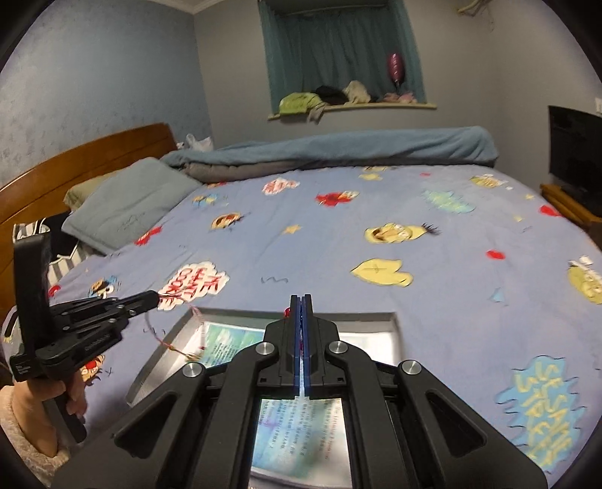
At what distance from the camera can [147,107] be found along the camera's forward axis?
1.254m

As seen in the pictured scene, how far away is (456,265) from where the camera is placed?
12.63 inches

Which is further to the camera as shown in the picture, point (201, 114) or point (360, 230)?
point (201, 114)

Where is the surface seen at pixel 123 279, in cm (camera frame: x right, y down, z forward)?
(-45.4, 8.7, 47.3)

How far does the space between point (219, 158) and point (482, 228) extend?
120.9 cm

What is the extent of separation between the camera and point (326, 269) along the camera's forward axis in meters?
0.395

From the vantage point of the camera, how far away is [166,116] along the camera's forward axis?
58.03 inches

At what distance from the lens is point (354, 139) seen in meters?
0.980

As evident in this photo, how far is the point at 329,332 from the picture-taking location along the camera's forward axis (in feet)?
0.299

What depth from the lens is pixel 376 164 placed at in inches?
37.82

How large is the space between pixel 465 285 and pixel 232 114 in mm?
2424

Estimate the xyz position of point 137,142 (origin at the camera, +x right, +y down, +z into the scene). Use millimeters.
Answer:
(-1106, -713, 1183)

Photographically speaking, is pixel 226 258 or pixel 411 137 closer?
pixel 226 258

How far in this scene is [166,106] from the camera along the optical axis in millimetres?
1447

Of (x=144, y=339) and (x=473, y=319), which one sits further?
(x=144, y=339)

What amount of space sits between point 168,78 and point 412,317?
7.590 ft

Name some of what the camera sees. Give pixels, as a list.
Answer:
- red bead (288,312)
- bracelet (176,338)

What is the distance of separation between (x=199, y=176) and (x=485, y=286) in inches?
51.53
